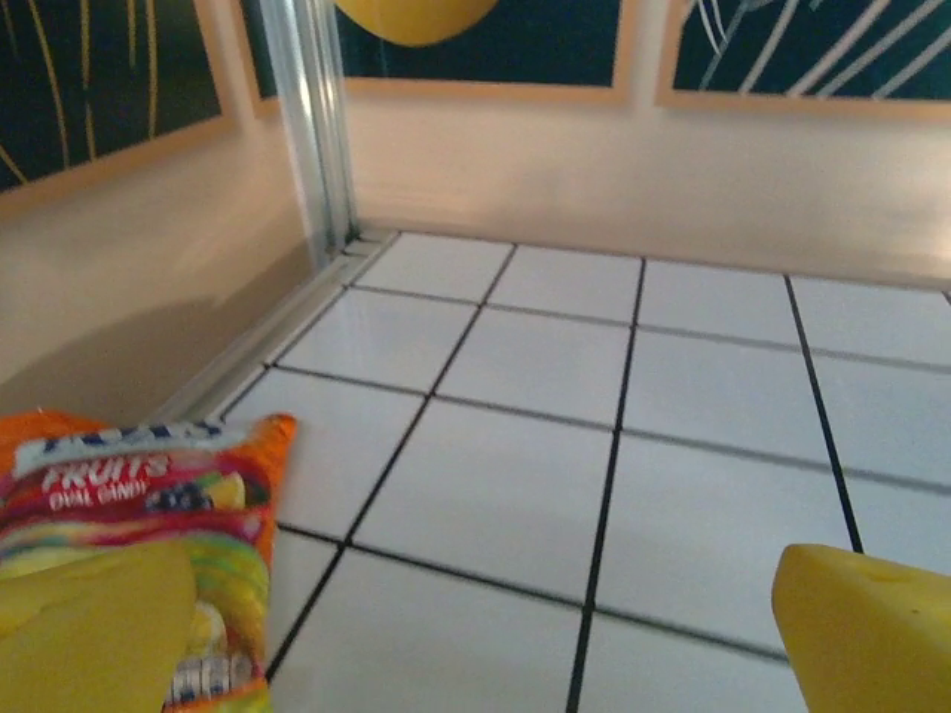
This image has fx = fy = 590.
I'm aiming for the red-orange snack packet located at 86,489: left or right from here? left
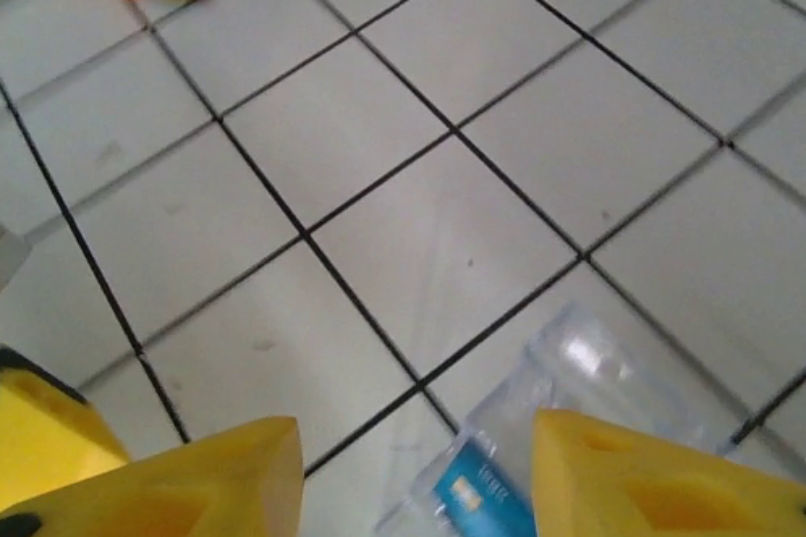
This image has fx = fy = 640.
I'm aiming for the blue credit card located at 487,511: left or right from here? right
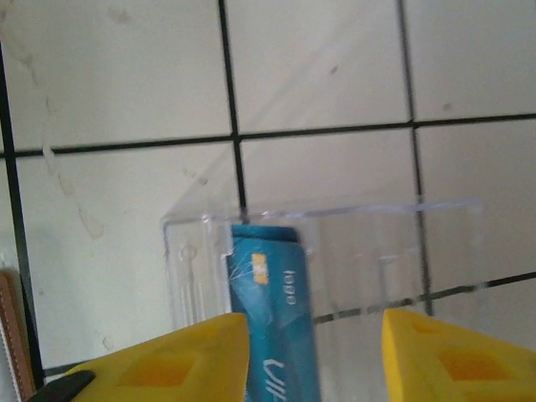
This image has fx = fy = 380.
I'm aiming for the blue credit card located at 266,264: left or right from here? left
